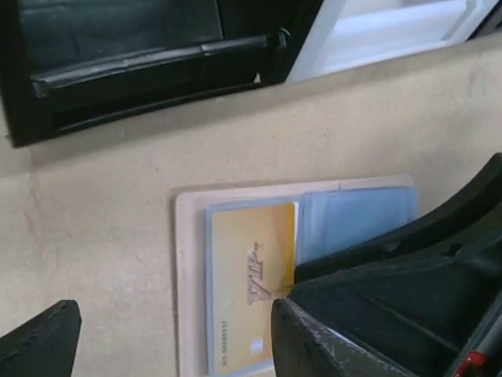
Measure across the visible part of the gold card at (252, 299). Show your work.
Real span ≈ 9.6 cm
Opposite edges: (252, 202), (252, 372)
Span in the image = 372 − 202 = 170 px
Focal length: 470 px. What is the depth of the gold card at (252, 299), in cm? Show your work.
Depth = focal length × real span / span in the image = 470 × 9.6 / 170 = 26.5 cm
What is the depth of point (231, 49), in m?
0.180
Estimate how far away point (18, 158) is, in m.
0.194
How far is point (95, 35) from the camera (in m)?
0.199
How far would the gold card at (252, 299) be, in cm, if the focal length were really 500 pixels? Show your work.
Depth = focal length × real span / span in the image = 500 × 9.6 / 170 = 28.2 cm
